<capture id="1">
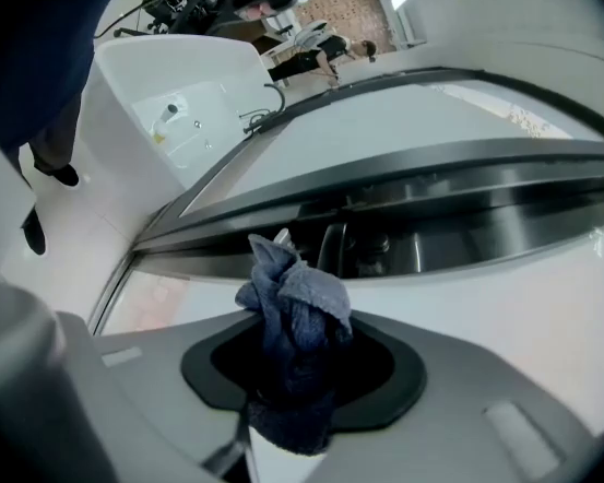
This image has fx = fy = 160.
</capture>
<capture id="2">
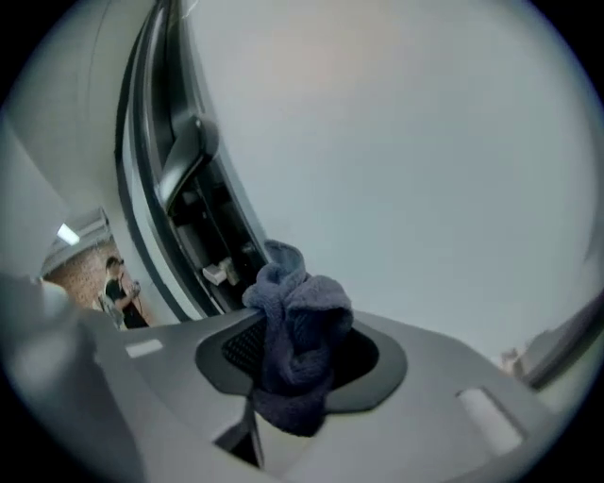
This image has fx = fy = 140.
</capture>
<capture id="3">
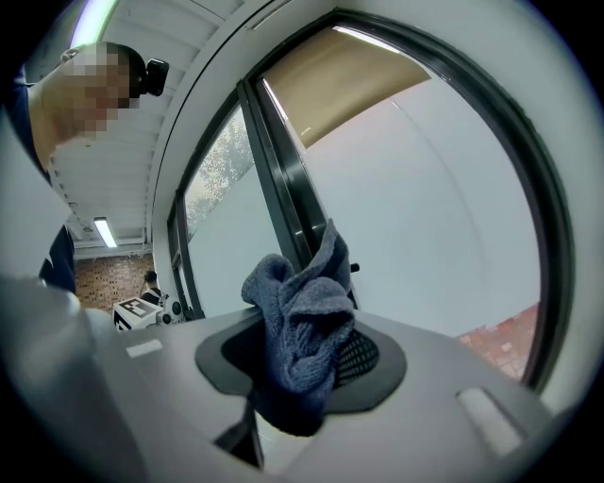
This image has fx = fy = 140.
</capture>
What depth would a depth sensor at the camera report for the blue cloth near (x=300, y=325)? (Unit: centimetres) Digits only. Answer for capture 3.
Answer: 7.4
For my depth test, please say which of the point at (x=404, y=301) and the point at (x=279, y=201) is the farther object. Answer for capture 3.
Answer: point at (x=279, y=201)
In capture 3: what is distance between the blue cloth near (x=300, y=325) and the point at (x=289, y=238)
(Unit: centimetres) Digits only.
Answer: 43.1
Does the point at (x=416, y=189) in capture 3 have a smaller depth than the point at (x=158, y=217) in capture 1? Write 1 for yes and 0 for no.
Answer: 1
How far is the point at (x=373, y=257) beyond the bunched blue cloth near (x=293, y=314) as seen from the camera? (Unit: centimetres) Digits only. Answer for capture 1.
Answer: 10.0
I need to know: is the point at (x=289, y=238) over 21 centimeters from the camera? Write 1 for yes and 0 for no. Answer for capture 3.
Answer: 1
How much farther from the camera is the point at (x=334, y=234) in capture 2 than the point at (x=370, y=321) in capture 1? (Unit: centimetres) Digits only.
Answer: 2.9
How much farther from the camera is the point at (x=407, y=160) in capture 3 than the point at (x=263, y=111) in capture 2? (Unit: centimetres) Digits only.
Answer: 24.3
